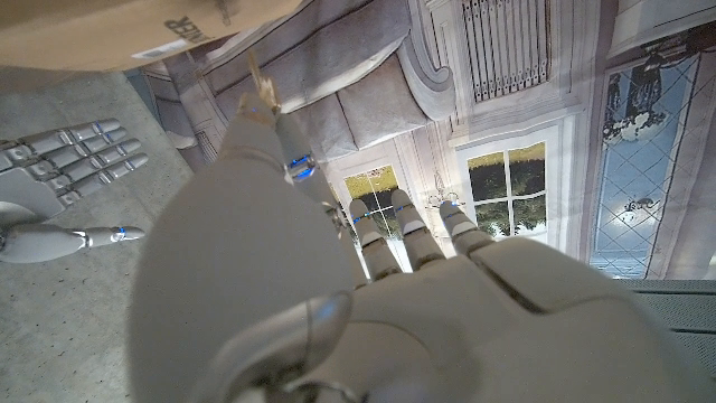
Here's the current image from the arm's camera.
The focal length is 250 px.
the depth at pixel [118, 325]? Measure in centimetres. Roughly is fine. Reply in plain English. 73 centimeters.
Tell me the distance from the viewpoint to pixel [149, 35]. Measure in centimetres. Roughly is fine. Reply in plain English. Around 13 centimeters.
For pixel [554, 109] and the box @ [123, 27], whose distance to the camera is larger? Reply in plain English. Pixel [554, 109] is further.
